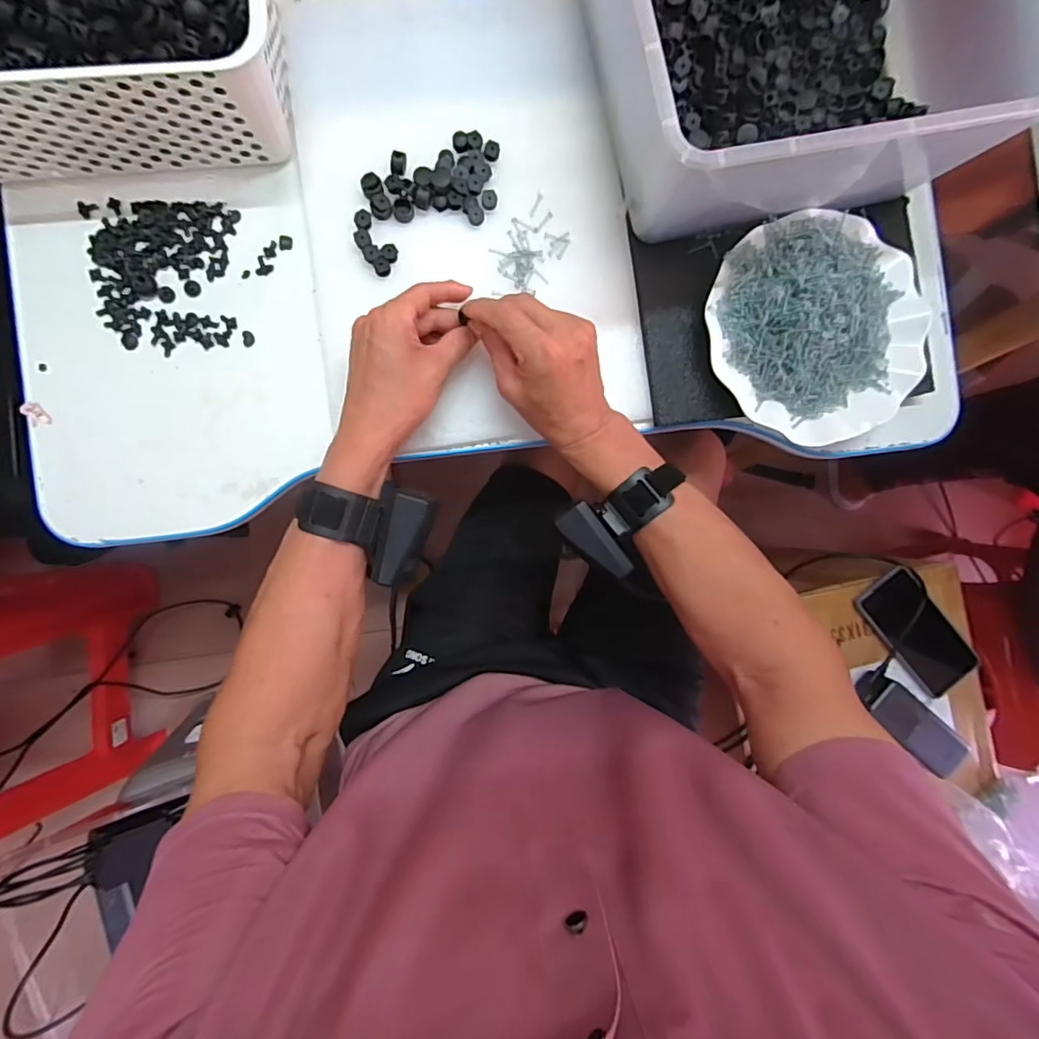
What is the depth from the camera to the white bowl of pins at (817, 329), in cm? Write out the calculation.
Edges: (817, 208), (817, 449)
Actual size across the view ≈ 19.7 cm
Size in pixels = 449 - 208 = 241 px
Focal length ≈ 540 px
Depth = focal length · actual size / size in pixels = 540 · 19.7 / 241 = 44.1 cm
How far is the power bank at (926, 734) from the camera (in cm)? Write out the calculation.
Edges: (873, 692), (960, 769)
Actual size across the view ≈ 13.7 cm
Size in pixels = √((960 - 873)² + (769 - 692)²) = 116 px
Depth = focal length · actual size / size in pixels = 540 · 13.7 / 116 = 63.8 cm
